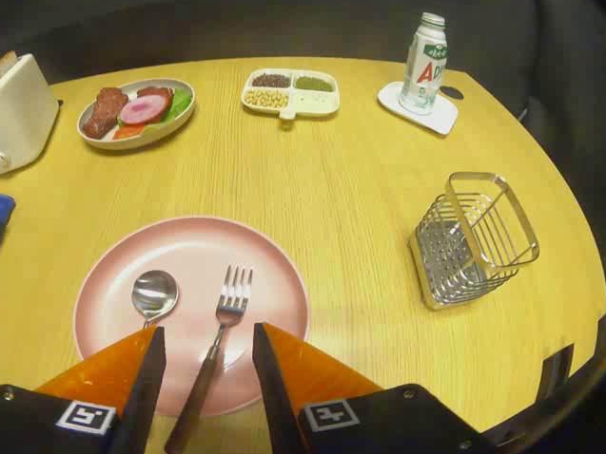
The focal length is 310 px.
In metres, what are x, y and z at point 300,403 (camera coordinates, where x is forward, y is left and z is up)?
(0.084, -0.004, -0.065)

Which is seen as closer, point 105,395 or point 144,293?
point 105,395

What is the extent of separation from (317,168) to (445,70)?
22.75 inches

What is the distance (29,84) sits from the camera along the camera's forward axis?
0.909ft

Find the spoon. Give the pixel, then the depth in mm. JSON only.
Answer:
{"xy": [152, 296], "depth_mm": 246}

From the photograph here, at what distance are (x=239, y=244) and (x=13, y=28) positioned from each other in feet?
2.707

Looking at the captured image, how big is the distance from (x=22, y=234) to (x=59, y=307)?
0.141 meters

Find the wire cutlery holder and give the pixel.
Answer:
[473,237]

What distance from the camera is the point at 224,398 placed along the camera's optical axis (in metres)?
0.203

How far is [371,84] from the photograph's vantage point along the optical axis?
0.534 meters

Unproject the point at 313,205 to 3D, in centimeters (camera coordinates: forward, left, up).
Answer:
(34.5, -1.2, 2.7)

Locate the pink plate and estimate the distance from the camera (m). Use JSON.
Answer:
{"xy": [191, 242], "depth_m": 0.288}

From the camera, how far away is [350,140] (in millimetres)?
420

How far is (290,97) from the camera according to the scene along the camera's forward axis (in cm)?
45.3

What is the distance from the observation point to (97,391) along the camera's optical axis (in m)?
0.070

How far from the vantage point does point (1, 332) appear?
18.7 cm

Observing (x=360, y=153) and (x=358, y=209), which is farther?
(x=360, y=153)

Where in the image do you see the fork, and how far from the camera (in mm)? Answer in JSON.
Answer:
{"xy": [217, 333], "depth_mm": 244}

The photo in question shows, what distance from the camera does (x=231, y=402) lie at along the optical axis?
200 millimetres

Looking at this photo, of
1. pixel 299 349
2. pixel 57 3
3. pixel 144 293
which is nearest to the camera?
pixel 299 349

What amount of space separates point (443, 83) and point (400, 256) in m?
0.533
